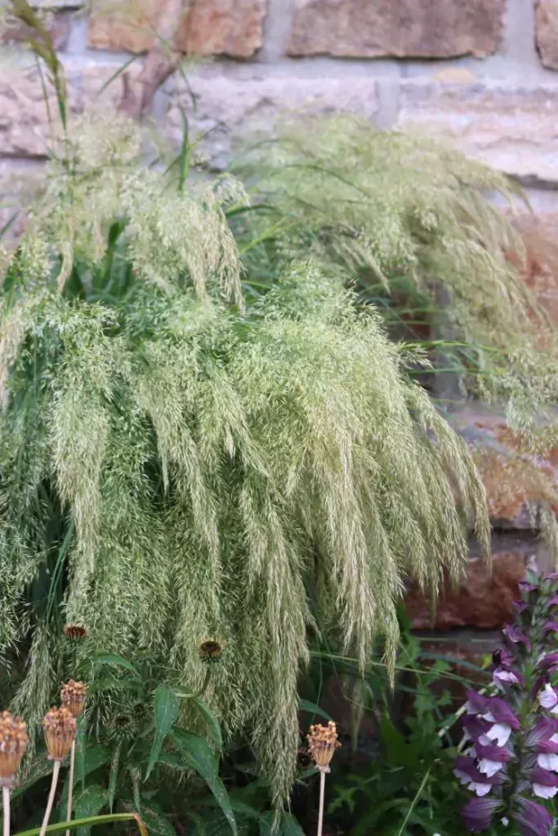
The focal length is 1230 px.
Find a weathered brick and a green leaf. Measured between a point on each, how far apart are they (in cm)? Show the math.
Weathered brick: at (258, 106), depth ≈ 155.5 cm
Green leaf: at (162, 720), depth ≈ 84.3 cm
Offset across the image ≈ 60.6 cm
Depth offset = 155.5 − 84.3 = 71.2 cm
Distance = √(offset across the image² + depth offset²) = √(60.6² + 71.2²) = 93.5 cm
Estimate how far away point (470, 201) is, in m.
1.372
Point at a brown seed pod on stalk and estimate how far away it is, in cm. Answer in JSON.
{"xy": [59, 732], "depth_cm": 77.4}
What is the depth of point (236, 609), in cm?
98.4
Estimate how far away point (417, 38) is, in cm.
154.3
